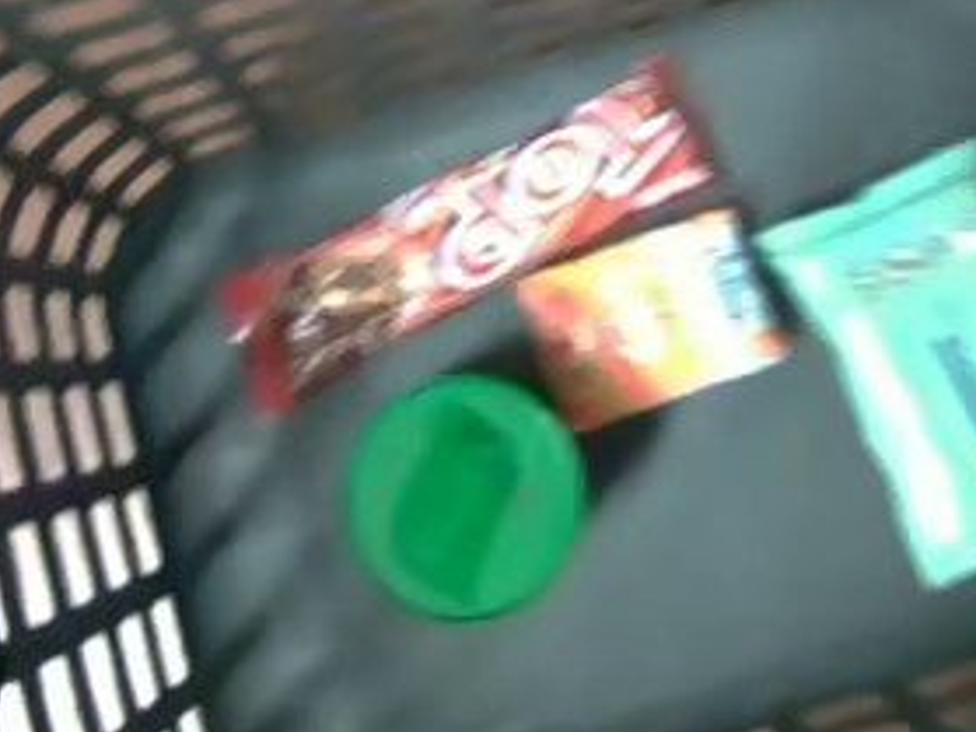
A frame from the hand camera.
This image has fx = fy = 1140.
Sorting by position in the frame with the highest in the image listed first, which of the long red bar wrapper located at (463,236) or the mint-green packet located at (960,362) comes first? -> the long red bar wrapper
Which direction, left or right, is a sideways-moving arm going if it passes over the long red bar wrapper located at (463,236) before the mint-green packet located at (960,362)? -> right
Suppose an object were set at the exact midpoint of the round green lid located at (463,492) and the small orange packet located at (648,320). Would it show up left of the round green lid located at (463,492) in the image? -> no
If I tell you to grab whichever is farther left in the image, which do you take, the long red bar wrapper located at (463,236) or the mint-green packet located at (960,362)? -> the long red bar wrapper
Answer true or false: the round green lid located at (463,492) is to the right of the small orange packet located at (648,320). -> false
